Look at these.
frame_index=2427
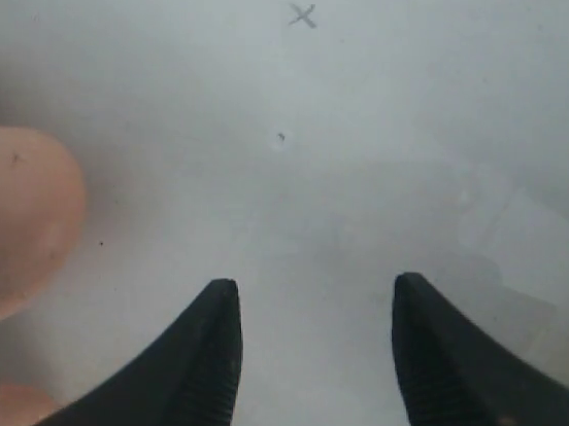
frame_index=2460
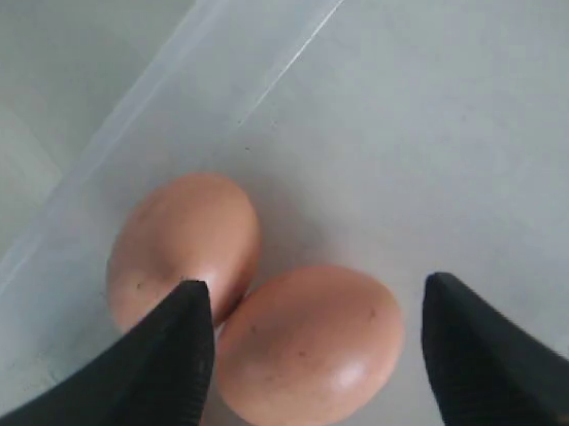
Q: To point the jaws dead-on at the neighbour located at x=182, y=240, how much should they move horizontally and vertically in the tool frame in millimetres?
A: 36 millimeters to the left and 9 millimeters up.
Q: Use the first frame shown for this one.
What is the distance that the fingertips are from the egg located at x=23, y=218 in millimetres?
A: 81 millimeters.
